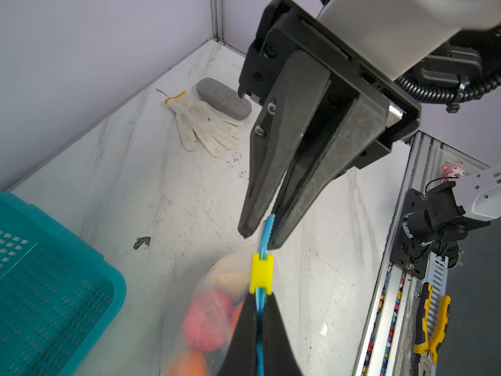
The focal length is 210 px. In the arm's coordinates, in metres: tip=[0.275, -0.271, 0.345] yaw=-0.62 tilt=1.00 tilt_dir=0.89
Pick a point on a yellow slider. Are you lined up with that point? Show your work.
Yellow slider: pixel (261, 275)
Where the gripper would land if lowered vertically: (242, 317)
Offset right in the image ≈ -0.001 m
Offset up in the image ≈ 0.010 m
Image right, in the arm's axes = (cos(yaw), sin(yaw)) = (cos(-0.62), sin(-0.62)) = (0.814, -0.581)
Image up, in the arm's axes = (-sin(yaw), cos(yaw)) = (0.581, 0.814)
Move = offset right × image right + offset up × image up = -0.001 × (0.814, -0.581) + 0.010 × (0.581, 0.814) = (0.005, 0.009) m
Goal = tip + move = (0.275, -0.271) + (0.005, 0.009) = (0.280, -0.262) m
Length of the move = √(0.005² + 0.009²) = 0.010 m
Lined up (within 0.02 m)? 0.010 < 0.02, so yes
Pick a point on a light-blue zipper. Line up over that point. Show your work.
Light-blue zipper: pixel (260, 300)
Where the gripper would land if lowered vertically: (242, 317)
Offset right in the image ≈ 0.000 m
Offset up in the image ≈ 0.002 m
Image right, in the arm's axes = (cos(yaw), sin(yaw)) = (cos(-0.62), sin(-0.62)) = (0.814, -0.581)
Image up, in the arm's axes = (-sin(yaw), cos(yaw)) = (0.581, 0.814)
Move = offset right × image right + offset up × image up = 0.000 × (0.814, -0.581) + 0.002 × (0.581, 0.814) = (0.001, 0.002) m
Goal = tip + move = (0.275, -0.271) + (0.001, 0.002) = (0.276, -0.269) m
Length of the move = √(0.001² + 0.002²) = 0.002 m
Lined up already (within 0.02 m)? 0.002 < 0.02, so yes
